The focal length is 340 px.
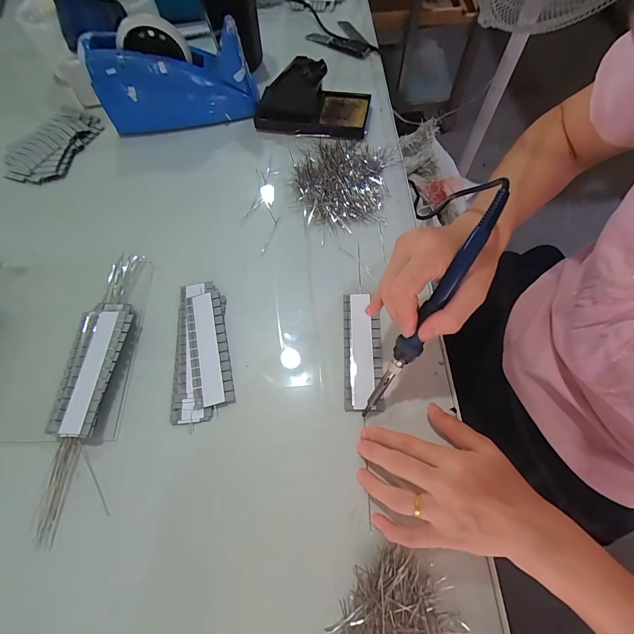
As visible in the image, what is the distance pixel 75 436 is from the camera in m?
0.322

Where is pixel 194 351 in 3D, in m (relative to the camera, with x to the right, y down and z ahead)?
(-0.130, 0.037, 0.365)

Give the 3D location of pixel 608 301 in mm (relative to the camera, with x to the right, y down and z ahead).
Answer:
(233, -12, 275)

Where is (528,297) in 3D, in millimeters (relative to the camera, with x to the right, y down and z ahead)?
(259, -24, 421)

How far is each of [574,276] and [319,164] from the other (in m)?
0.325

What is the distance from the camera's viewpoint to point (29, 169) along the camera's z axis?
483mm

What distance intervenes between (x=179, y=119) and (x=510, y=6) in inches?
28.43

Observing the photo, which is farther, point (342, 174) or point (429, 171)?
point (429, 171)

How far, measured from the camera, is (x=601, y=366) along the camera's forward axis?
291 mm

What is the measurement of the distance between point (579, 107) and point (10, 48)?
76.5 centimetres

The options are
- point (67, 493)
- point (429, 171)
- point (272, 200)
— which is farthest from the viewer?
point (429, 171)

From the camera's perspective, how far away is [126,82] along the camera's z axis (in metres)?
0.449

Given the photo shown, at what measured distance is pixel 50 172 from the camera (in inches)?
18.66

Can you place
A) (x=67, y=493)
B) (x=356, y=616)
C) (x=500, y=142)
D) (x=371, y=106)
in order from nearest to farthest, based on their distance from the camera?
1. (x=356, y=616)
2. (x=67, y=493)
3. (x=371, y=106)
4. (x=500, y=142)

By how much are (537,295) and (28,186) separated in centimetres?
68.0

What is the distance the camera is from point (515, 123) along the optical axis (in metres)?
1.549

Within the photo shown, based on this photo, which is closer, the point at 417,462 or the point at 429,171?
the point at 417,462

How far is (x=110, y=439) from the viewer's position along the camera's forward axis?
0.338 meters

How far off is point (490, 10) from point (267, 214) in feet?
2.202

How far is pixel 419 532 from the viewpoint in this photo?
268 mm

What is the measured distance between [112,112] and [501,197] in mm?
522

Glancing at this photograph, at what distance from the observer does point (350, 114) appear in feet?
1.650

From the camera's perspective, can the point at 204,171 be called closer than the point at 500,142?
Yes
